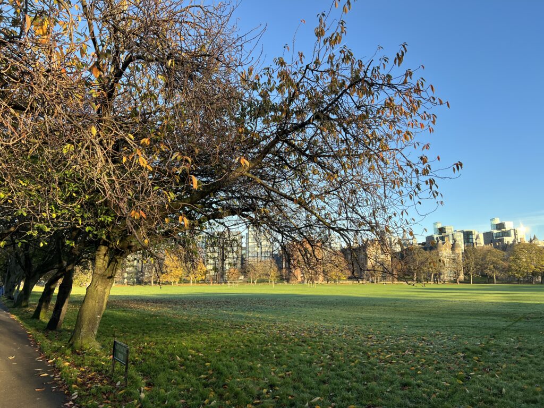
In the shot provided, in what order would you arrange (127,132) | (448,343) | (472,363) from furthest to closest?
(448,343)
(472,363)
(127,132)

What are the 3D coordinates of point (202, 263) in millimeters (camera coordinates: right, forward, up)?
(-2473, 12414, -2097)

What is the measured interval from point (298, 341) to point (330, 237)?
17.8 ft

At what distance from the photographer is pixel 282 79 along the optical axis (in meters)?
7.28

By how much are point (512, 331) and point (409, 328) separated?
4115 millimetres

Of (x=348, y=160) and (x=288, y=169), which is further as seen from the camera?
(x=288, y=169)

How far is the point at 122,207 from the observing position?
401 centimetres

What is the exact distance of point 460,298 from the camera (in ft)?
125

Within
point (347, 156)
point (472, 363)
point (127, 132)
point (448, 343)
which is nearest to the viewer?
point (127, 132)

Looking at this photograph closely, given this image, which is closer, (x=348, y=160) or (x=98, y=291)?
(x=348, y=160)

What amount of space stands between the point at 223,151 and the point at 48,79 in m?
3.40

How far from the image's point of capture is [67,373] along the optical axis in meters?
7.62

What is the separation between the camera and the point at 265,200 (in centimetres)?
935

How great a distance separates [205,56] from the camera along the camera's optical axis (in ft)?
19.4

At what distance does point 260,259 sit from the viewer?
1148cm

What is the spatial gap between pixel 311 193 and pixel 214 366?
4888mm

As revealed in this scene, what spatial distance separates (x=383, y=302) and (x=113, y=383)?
31201 millimetres

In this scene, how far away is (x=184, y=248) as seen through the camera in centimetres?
1078

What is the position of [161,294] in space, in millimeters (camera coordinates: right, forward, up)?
(-16324, 51938, -13413)

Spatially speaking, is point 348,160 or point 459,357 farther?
point 459,357

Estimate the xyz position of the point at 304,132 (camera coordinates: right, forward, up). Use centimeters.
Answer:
(77, 827, 168)

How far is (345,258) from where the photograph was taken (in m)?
8.62

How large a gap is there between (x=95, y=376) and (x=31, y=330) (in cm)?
876
